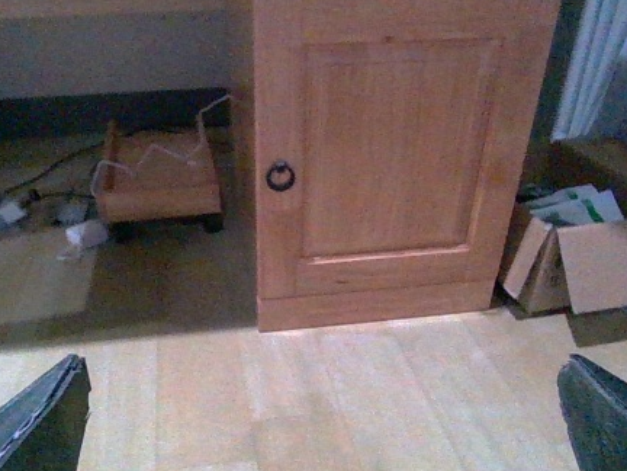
What is the depth value of the spot at [582, 53]? (in m) Roughly is fine.
1.10 metres
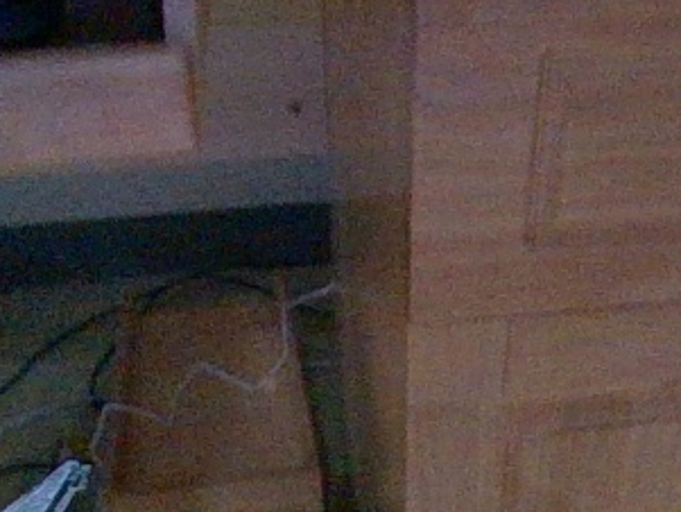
What is the depth value of the spot at [564, 499]? (in m) Roughly is fine.
0.60 metres
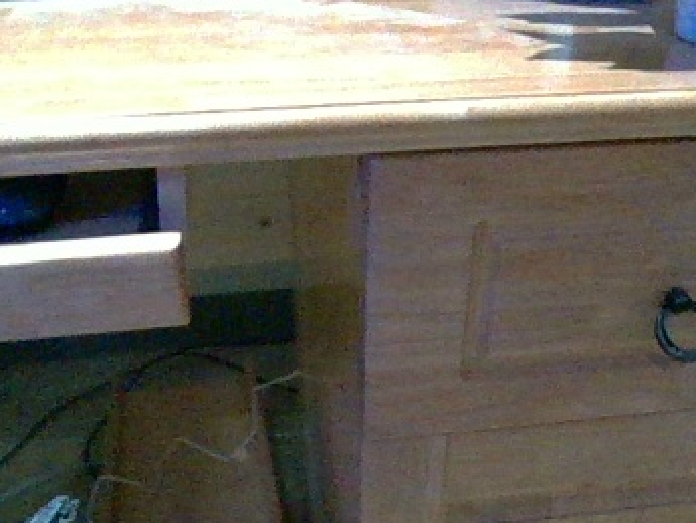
What is the depth value of the closed drawer near [662, 287]? (in m) Roughly is fine.
0.52 metres
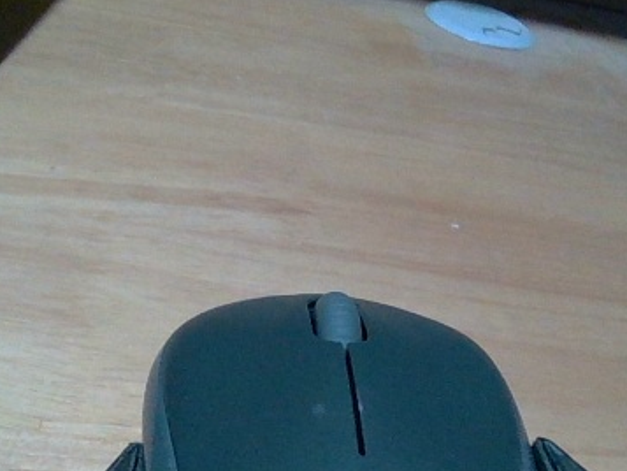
What is the depth value of the desk near [239, 181]? (in m) Roughly is fine.
0.24 metres
